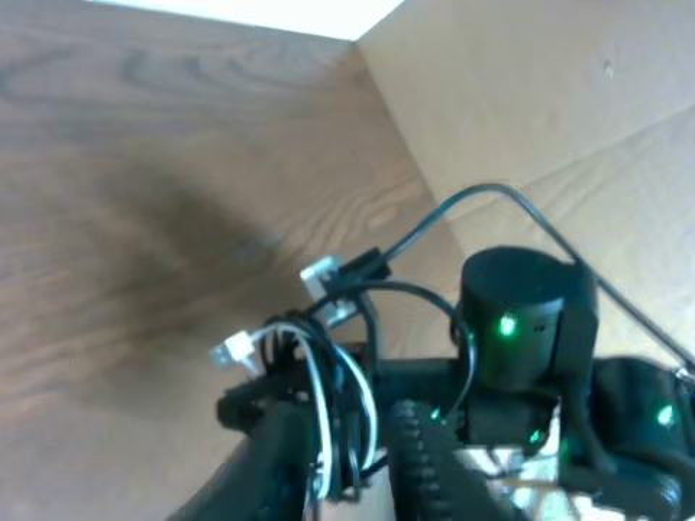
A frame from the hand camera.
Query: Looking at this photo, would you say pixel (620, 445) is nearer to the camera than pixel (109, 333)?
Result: Yes
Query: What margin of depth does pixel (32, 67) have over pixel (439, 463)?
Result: 34.5 centimetres
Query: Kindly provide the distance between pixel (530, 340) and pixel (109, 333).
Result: 31.9 centimetres
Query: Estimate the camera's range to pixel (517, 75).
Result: 81.9 centimetres
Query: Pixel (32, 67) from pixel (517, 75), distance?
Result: 72.2 centimetres
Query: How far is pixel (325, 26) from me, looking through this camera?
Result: 82.4 centimetres
